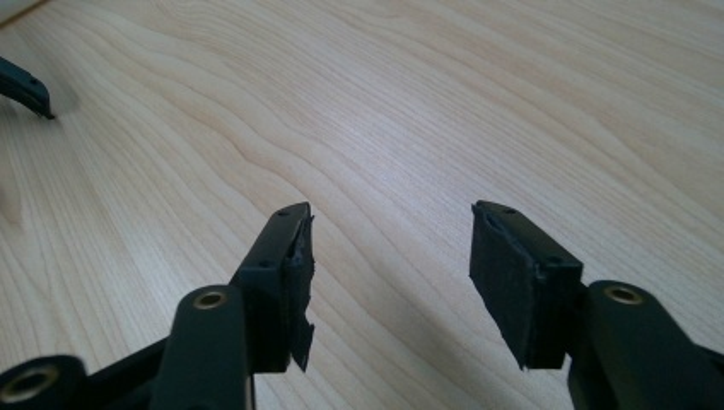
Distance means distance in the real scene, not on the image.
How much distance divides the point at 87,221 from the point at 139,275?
1.88 inches

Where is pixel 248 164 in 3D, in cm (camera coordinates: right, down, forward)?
(-5.7, -2.0, 18.6)

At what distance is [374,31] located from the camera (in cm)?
22.2

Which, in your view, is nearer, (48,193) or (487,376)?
(487,376)

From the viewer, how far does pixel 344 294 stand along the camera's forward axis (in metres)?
0.15

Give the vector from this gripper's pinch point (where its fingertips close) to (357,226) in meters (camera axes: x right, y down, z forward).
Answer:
(-0.010, 0.003, 0.050)

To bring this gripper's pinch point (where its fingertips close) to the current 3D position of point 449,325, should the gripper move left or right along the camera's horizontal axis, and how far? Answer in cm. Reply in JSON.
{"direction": "right", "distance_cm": 2.4}

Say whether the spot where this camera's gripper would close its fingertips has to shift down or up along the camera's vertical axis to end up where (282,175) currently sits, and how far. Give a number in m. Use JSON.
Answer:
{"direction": "up", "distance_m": 0.021}

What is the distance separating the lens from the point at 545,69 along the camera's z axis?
7.52 inches

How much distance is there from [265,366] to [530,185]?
5.29 inches

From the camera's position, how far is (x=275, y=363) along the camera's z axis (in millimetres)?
72

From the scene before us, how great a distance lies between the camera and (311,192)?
17.4cm

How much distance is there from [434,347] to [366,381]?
0.090 feet

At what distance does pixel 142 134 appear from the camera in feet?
0.68

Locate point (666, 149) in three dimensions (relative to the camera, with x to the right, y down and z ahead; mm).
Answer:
(134, -24, 161)

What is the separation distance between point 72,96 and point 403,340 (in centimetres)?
25.1

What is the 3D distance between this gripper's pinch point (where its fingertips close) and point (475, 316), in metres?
0.06

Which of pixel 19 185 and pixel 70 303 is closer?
pixel 70 303

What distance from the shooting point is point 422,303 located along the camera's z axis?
5.65 inches

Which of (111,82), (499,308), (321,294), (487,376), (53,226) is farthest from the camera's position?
(111,82)

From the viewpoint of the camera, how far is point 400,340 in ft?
0.45

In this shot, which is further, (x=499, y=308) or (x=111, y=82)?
(x=111, y=82)

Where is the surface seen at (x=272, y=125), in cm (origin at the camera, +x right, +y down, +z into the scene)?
(-4.7, -4.2, 19.7)

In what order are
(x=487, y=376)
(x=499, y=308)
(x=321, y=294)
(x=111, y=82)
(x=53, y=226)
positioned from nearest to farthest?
(x=499, y=308), (x=487, y=376), (x=321, y=294), (x=53, y=226), (x=111, y=82)

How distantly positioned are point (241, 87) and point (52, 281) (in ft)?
0.44

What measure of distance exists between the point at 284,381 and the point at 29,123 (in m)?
0.23

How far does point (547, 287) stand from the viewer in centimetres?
6.8
